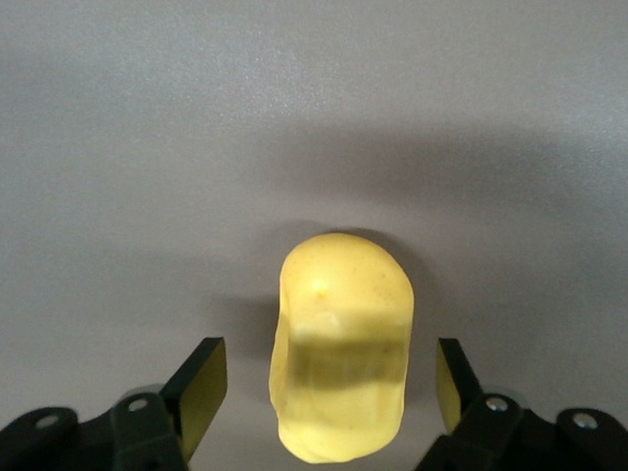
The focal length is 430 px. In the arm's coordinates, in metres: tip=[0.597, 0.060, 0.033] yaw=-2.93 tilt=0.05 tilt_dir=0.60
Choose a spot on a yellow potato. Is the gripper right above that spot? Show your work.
Yellow potato: at (344, 331)
Spot straight below the gripper: (331, 372)
Error right in the image: about 0.008 m
Error up in the image: about 0.026 m
Image right, in the arm's axes = (cos(yaw), sin(yaw)) = (cos(-2.93), sin(-2.93)) = (-0.978, -0.210)
Image up, in the arm's axes = (-sin(yaw), cos(yaw)) = (0.210, -0.978)
Move = error right * image right + error up * image up = 0.008 * (-0.978, -0.210) + 0.026 * (0.210, -0.978) = (-0.002, -0.027) m
Target = tip + move = (0.597, 0.060) + (-0.002, -0.027) = (0.595, 0.033) m
Distance to move = sqrt((-0.002)^2 + (-0.027)^2) = 0.027 m
Lined up (within 0.02 m)? 0.027 >= 0.02, so no
